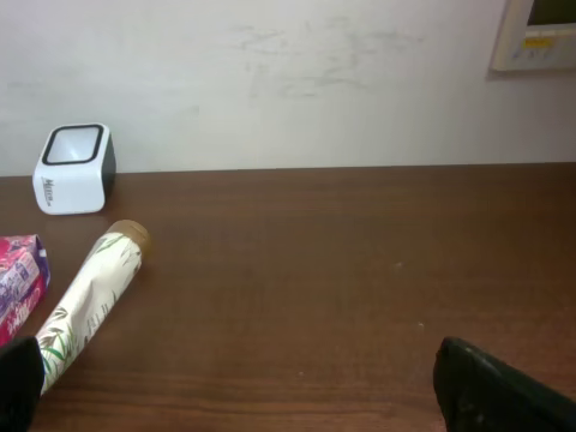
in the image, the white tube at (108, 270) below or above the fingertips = above
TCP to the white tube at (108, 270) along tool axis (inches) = 8
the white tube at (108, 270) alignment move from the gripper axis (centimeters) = 11 to the left; 11 down
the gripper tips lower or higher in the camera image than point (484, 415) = higher
